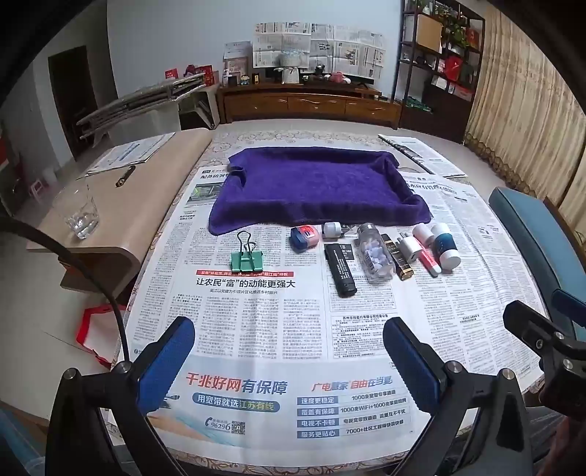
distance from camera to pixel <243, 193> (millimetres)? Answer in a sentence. The camera sees pixel <243, 193> at a depth of 391 mm.
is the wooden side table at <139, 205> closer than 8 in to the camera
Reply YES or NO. NO
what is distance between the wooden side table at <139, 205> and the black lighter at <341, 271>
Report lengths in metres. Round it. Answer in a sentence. Measured in 3D, the distance from the wooden side table at <139, 205> to the black lighter at <341, 271> is 0.36 m.
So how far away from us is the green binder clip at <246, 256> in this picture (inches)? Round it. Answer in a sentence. The z-distance from the camera to the green binder clip at <246, 256> is 12 in.
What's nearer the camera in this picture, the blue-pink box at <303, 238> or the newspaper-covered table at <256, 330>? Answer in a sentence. Out of the blue-pink box at <303, 238> and the newspaper-covered table at <256, 330>, closest to the camera is the newspaper-covered table.
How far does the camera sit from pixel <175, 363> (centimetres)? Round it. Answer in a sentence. The distance between the lens and pixel <175, 363> is 8 cm.
